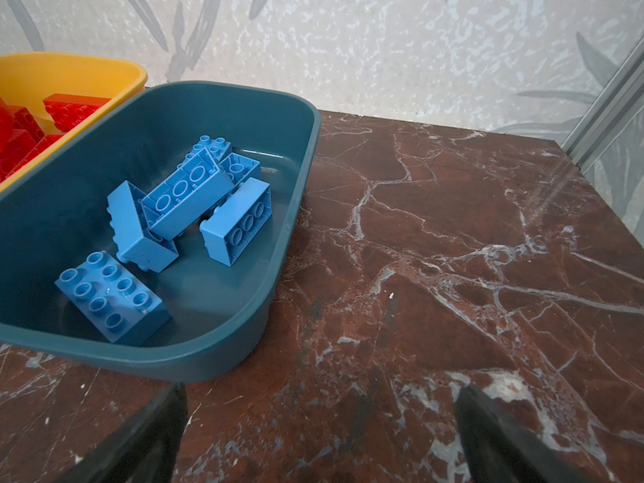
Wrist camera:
[INFO] the blue lego at (119, 305) span: 66 millimetres
[INFO] point-to-point distance the blue lego at (119, 305)–the blue tub at (35, 232): 68 millimetres
[INFO] lens-to-blue lego at (119, 305) distance: 167 millimetres
[INFO] the blue tub at (35, 232) distance from lens: 169 millimetres
